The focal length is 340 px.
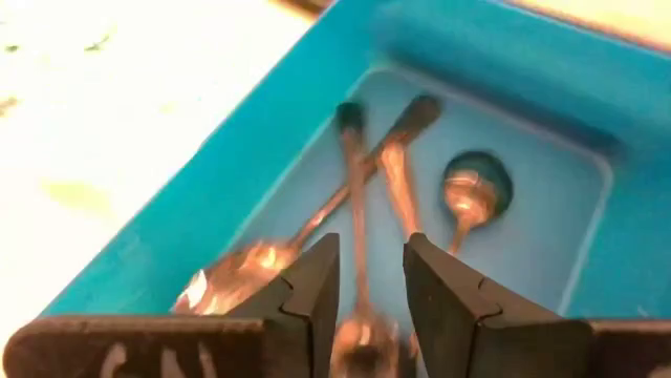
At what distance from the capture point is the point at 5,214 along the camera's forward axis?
0.21 meters

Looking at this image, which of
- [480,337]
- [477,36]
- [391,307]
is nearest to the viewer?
[480,337]

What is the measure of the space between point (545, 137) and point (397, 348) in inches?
6.29

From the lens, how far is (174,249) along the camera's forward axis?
170 millimetres

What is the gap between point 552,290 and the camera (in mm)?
176

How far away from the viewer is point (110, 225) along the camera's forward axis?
0.678 feet

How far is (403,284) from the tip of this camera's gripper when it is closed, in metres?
0.08

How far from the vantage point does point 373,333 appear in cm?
16.2

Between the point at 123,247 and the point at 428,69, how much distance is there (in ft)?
0.68

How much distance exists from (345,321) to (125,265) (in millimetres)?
105

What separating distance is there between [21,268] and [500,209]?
0.28m

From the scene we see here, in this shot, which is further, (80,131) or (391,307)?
(80,131)

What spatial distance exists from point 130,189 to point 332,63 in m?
0.15

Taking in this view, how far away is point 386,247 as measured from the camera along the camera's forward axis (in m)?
0.19

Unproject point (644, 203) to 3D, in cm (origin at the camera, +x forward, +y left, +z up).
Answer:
(18.1, -16.4, -0.7)

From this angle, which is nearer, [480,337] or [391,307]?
[480,337]

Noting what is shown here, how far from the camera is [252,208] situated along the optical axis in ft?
0.67

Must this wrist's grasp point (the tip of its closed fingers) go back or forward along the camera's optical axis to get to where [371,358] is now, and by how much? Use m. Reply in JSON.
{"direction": "forward", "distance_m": 0.047}

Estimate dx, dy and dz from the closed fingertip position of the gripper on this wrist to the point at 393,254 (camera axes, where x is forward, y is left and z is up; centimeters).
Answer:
(7.9, -2.0, -1.7)

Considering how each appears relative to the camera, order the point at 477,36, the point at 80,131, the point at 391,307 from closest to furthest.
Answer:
the point at 391,307
the point at 477,36
the point at 80,131

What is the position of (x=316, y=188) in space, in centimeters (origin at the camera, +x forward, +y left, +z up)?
(20.7, 1.4, 0.1)

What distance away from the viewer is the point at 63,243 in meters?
0.20

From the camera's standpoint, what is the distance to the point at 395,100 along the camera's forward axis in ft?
0.76

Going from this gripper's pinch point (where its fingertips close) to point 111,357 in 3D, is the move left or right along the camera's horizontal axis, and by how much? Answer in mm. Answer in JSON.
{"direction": "left", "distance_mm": 35}

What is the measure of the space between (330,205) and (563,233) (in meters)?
0.13

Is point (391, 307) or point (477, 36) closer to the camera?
point (391, 307)

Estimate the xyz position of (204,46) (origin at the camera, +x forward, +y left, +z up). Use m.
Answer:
(0.260, 0.103, 0.110)
